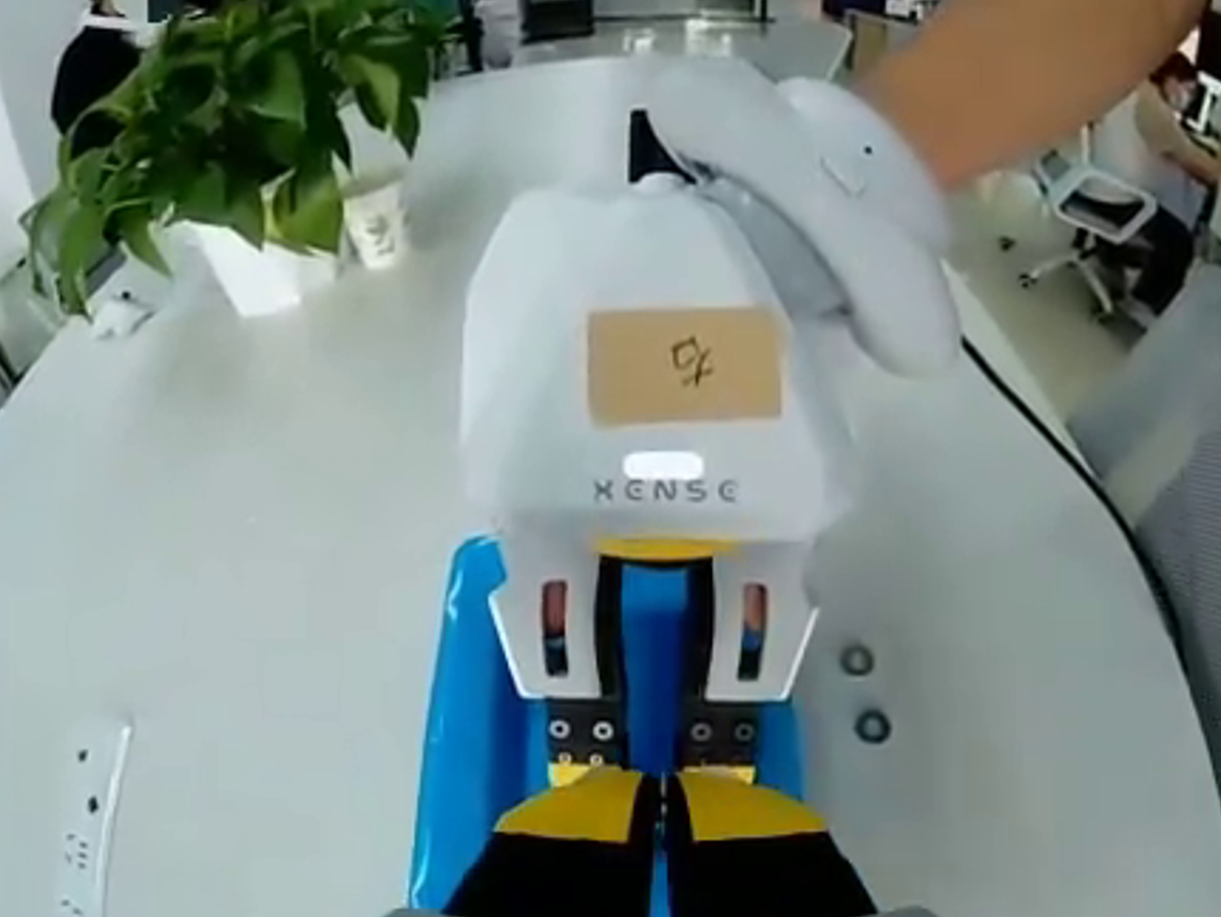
Prompt: What is the real-world size of the tan sticker at its longest? Answer in inches.
Response: 1.0

